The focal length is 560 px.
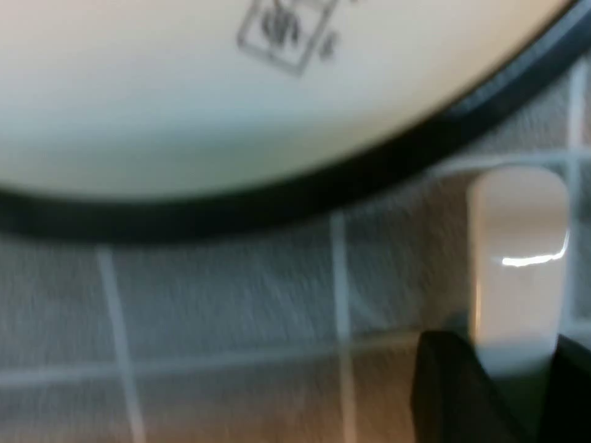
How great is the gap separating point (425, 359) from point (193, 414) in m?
0.056

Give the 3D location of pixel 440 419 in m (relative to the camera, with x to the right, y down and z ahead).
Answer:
(0.022, 0.030, 0.085)

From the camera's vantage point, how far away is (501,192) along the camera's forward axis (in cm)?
10.7

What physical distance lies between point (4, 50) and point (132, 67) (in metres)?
0.022

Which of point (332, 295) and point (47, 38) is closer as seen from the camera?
point (47, 38)

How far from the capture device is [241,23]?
0.098m

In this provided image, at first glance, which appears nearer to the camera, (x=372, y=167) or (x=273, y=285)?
(x=372, y=167)

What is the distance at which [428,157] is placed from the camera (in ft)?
0.304

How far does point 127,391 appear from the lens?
0.404 ft

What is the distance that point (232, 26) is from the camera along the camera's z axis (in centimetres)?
9.9

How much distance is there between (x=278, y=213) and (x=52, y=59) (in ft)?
0.159

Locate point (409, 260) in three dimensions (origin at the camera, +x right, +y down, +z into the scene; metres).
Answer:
(0.024, 0.008, 0.118)

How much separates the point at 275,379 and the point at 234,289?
0.077 feet

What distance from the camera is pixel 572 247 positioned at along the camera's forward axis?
0.390ft

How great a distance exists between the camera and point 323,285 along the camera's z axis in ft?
0.390

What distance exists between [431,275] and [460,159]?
0.082ft

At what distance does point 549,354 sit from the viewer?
101 millimetres

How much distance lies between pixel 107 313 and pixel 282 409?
44mm

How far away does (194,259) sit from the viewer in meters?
0.116

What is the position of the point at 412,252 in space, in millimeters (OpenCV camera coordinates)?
(25, 7, 118)

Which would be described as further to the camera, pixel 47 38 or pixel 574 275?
pixel 574 275
